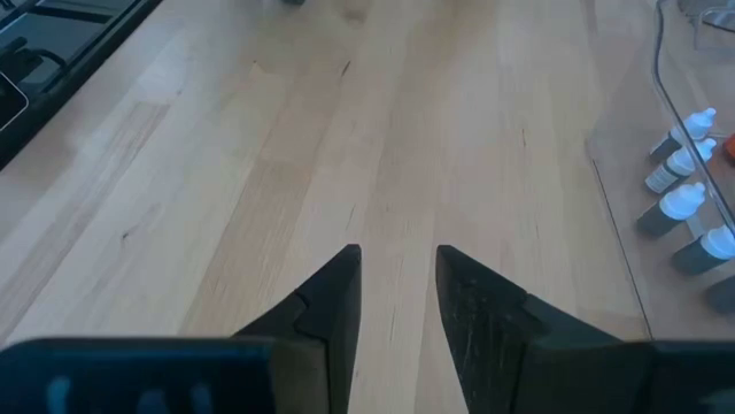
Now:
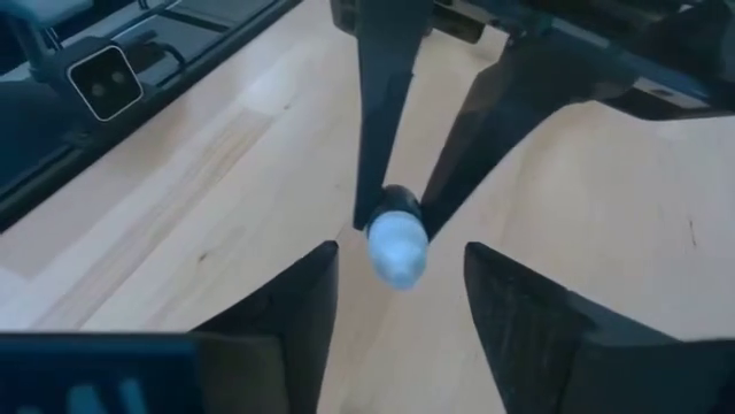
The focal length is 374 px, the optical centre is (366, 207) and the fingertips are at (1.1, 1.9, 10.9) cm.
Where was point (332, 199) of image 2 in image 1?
[232, 168]
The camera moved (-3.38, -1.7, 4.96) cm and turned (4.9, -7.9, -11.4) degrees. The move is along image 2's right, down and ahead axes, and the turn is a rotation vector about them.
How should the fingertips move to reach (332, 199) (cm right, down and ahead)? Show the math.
Match in image 1: (232, 168)
Lens distortion: small
Corrected for the turn = (232, 168) rotated by (-4.9, 7.9, 11.4) degrees = (295, 181)
Shift in x = 295 - 332 = -37 px
Pixels from centre = 295 - 366 = -71 px
Depth = (focal length × move right - pixels from centre × move ahead) / shift = (374 × (-3.38) - (-71) × 4.96) / (-37) = (-1264.12 - (-352.16)) / (-37) = -911.96 / (-37) = 24.6 cm
Right of the camera = (x - centre x) × depth / focal length = (332 - 366) × 24.6 / 374 = -2.2 cm
Down from the camera = (y - centre y) × depth / focal length = (199 - 207) × 24.6 / 374 = -0.5 cm
From the fingertips = (right, down, depth) - fingertips = (-2.2, -0.5, 24.6) - (1.1, 1.9, 10.9) = (-3.3, -2.4, 13.7) cm
If I closed now, would that point be between the fingertips? no
